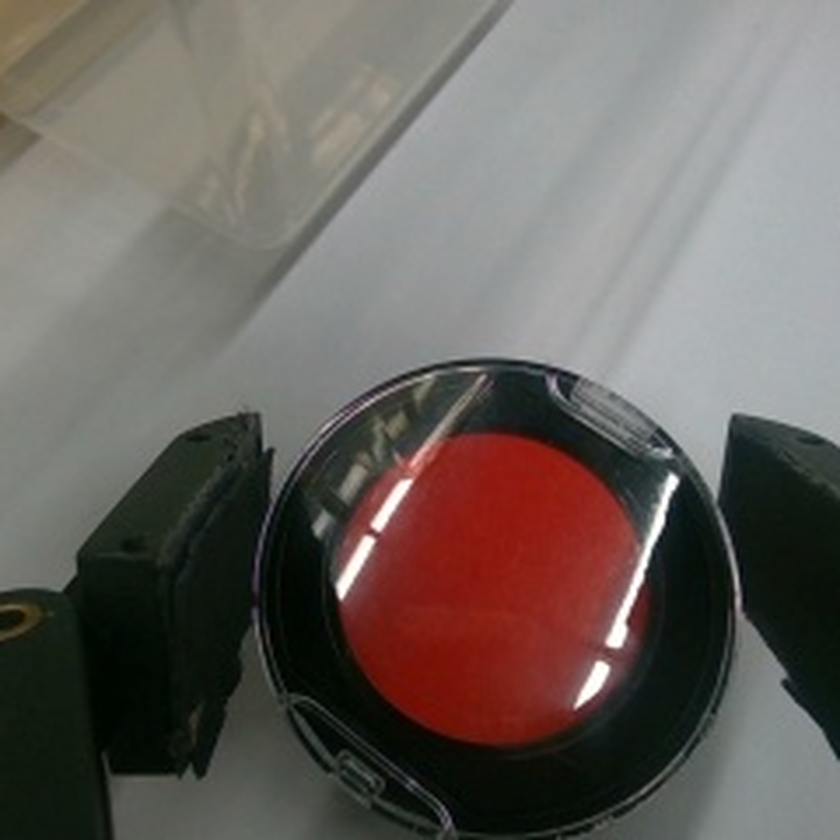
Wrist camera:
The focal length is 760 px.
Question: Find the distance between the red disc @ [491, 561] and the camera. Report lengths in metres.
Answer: 0.083

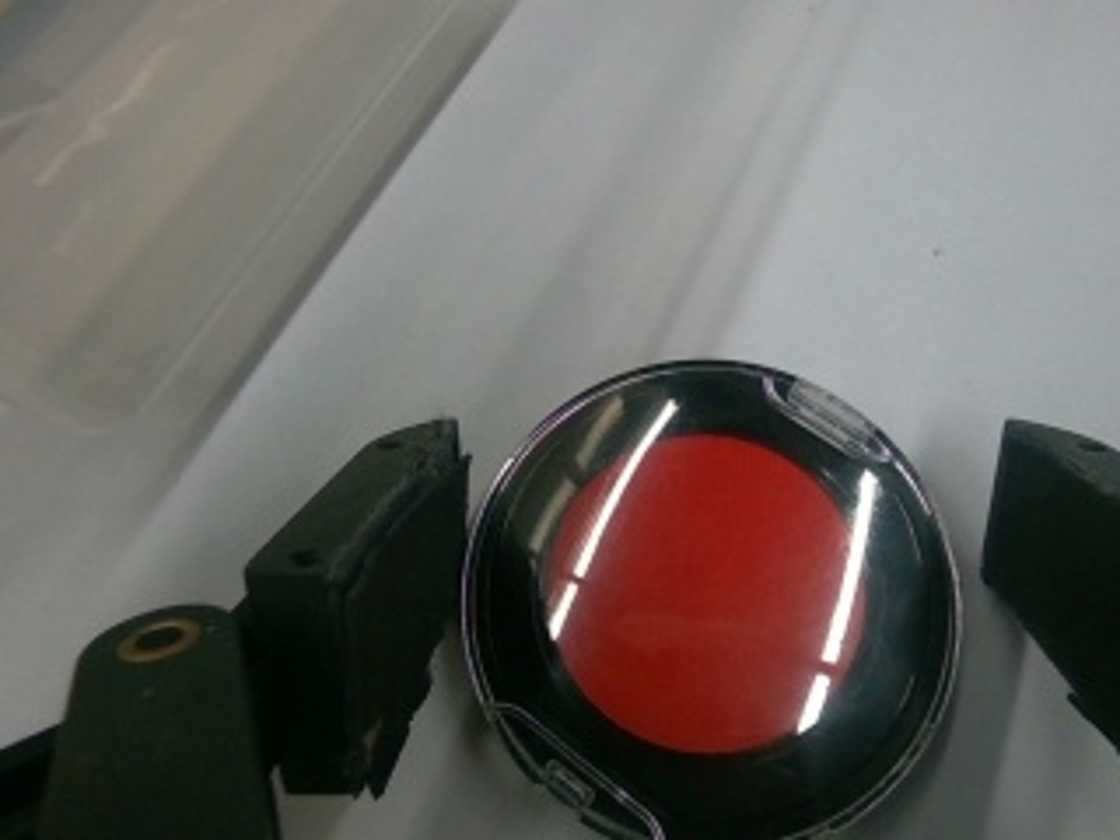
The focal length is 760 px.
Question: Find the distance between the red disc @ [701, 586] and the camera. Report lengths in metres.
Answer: 0.084

